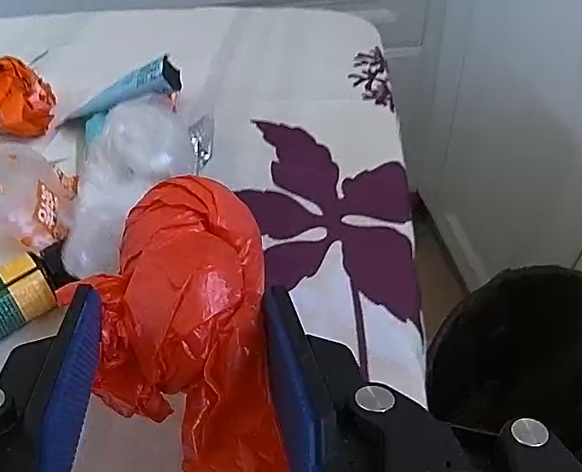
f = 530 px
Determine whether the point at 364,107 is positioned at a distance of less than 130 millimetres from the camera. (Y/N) N
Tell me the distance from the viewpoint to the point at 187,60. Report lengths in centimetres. The camera is 32.6 centimetres from the point at 187,60.
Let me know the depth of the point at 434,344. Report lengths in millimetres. Looks like 382 millimetres.
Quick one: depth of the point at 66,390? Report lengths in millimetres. 81 millimetres, roughly.
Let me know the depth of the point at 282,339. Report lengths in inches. It's 3.9 inches away.
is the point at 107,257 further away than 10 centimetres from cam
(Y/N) Y
